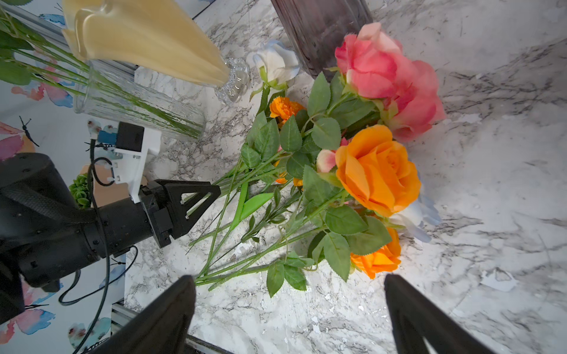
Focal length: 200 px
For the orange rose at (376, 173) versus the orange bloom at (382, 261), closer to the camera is the orange rose.
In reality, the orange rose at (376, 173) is 6.0 centimeters wide.
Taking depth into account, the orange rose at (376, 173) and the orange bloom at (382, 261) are 10.4 centimeters apart.
